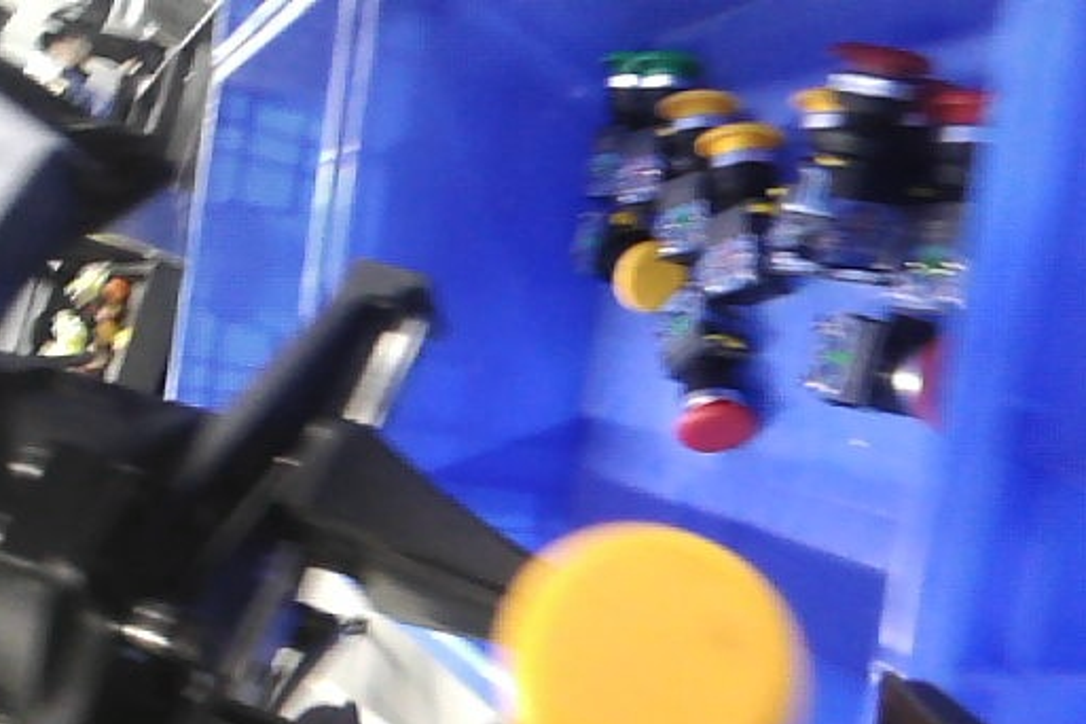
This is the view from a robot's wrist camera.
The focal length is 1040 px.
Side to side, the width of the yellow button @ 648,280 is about 3.3 cm.
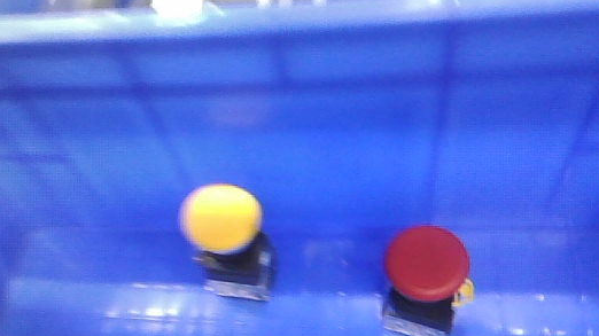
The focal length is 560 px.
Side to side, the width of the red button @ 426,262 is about 3.8 cm.
